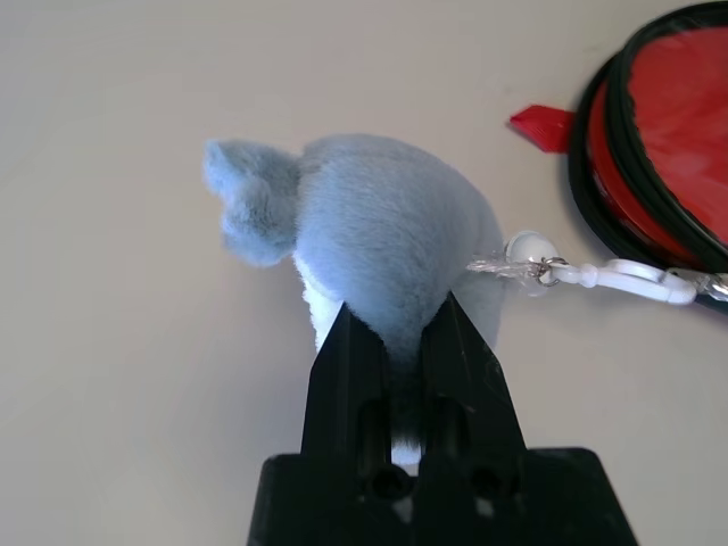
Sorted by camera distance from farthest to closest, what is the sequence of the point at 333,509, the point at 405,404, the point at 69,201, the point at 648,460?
the point at 69,201
the point at 648,460
the point at 405,404
the point at 333,509

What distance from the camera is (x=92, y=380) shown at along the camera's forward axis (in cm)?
18.9

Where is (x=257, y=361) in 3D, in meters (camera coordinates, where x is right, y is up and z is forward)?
(-0.045, -0.036, 0.190)

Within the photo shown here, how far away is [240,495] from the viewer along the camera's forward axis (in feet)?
0.55

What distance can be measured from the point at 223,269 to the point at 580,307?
0.16 meters

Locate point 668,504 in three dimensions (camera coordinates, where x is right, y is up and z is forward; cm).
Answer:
(10.9, -8.2, 16.0)

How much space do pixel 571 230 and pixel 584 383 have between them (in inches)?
2.79

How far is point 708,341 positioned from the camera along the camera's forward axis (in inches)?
7.25

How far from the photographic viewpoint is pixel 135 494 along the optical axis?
17.0 centimetres

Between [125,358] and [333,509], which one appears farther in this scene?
[125,358]

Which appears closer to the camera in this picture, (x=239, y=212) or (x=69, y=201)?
(x=239, y=212)

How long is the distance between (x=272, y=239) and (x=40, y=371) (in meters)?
0.15

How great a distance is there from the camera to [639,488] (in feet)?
0.53

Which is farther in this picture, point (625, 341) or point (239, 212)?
point (625, 341)

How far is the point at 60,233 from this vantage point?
0.728ft

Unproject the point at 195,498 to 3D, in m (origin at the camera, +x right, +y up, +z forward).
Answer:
(-0.064, -0.084, 0.169)

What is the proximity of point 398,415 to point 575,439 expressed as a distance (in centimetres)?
10.6

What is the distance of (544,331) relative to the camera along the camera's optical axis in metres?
0.19

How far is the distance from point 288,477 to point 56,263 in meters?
0.21

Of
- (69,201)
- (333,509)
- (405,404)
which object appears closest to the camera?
(333,509)

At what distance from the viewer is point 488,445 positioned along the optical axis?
0.07 m

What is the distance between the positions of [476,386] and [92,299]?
0.19 m

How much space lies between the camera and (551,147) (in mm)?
224
